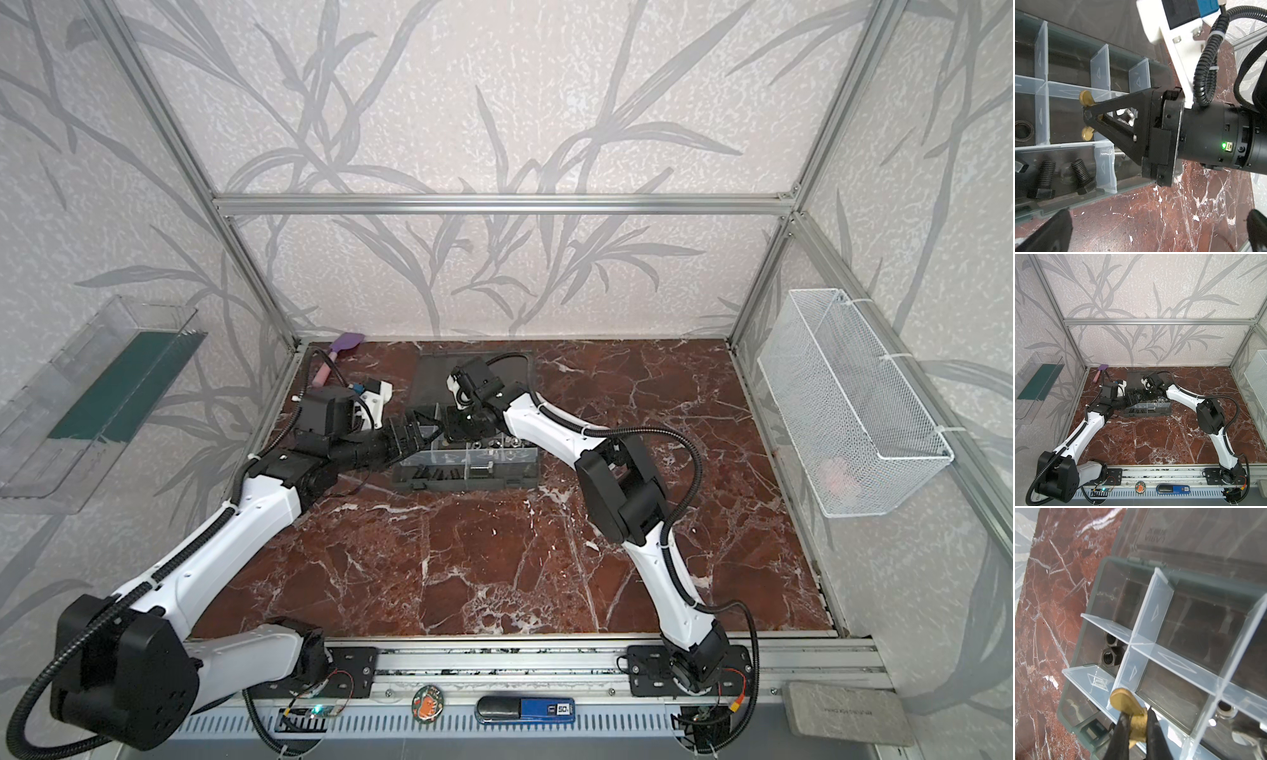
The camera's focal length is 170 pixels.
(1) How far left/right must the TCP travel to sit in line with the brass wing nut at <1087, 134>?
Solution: Left by 0.080 meters
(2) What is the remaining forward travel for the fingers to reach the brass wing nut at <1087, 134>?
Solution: 0.107 meters
